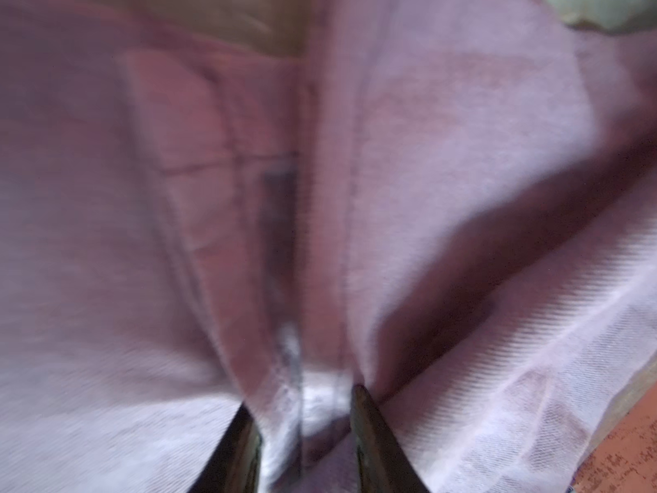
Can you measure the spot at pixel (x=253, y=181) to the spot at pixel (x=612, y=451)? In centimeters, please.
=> Straight line: 72.3 centimeters.
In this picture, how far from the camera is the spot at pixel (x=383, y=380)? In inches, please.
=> About 4.3 inches from the camera.
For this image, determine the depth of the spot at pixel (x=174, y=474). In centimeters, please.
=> Roughly 10.0 centimeters.
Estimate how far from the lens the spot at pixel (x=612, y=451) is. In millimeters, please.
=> 495 millimeters, roughly.
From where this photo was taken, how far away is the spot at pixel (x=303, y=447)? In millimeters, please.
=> Estimated at 102 millimeters.
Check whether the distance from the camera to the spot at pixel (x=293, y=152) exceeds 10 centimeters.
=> No
